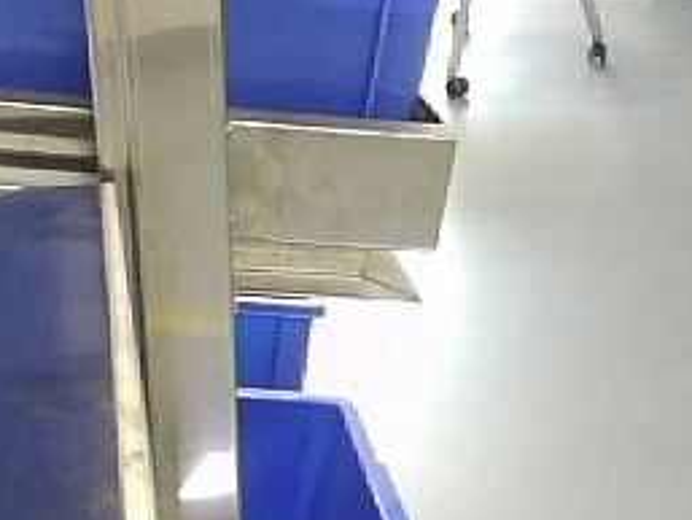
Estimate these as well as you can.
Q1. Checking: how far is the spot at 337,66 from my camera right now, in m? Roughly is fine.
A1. 0.75 m

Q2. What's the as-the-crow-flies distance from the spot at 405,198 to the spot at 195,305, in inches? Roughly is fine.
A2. 5 in

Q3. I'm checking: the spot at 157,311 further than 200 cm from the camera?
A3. No

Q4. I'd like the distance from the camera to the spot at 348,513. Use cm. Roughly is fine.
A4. 117 cm

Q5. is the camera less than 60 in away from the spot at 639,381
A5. No

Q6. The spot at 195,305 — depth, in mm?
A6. 677 mm

